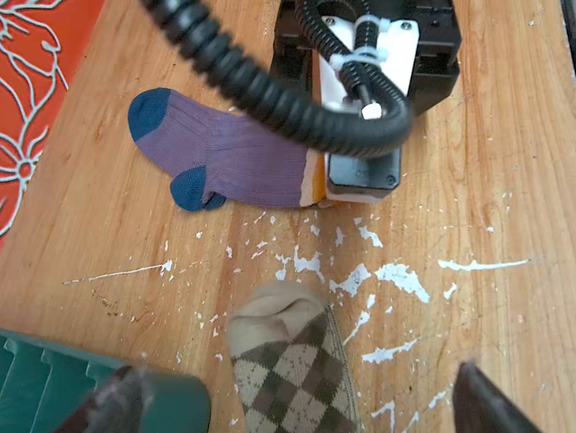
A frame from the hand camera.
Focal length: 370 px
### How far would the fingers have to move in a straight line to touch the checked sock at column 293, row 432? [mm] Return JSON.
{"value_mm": 180}

